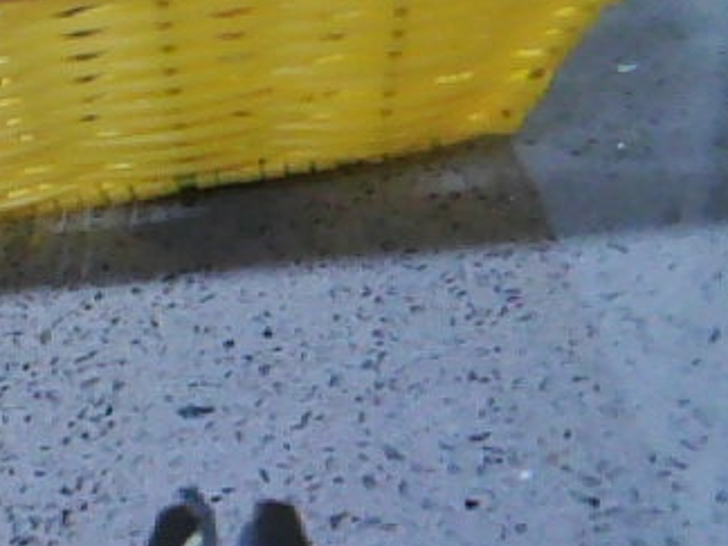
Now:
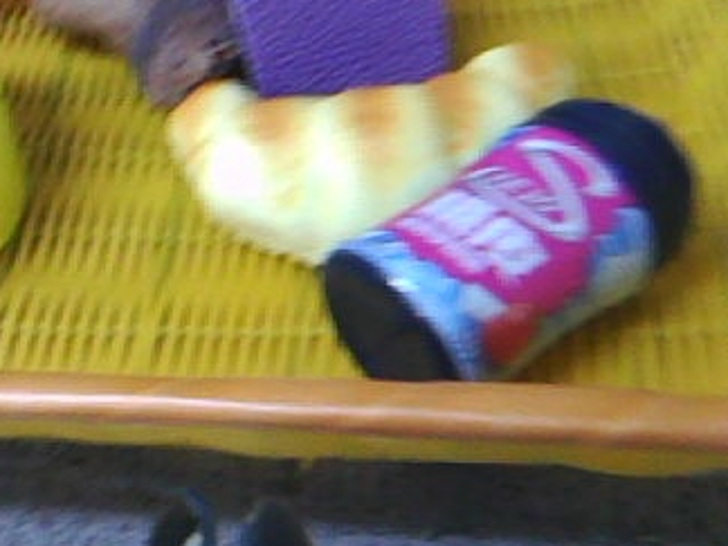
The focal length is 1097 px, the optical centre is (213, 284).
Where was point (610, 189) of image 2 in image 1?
out of view
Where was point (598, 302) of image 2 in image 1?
out of view
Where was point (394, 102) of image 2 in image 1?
out of view
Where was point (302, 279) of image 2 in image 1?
hidden
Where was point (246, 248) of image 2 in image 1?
out of view
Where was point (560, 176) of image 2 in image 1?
out of view
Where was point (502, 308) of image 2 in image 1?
out of view
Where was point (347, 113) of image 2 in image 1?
out of view
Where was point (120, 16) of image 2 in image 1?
out of view
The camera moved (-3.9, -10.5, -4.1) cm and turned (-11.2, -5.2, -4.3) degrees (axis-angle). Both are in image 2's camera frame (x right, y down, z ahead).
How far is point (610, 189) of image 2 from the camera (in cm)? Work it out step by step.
In image 1: out of view, so can't triangulate
Depth by eye: about 24.7 cm
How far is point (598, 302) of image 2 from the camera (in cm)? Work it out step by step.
In image 1: out of view, so can't triangulate
Depth by eye: about 25.1 cm
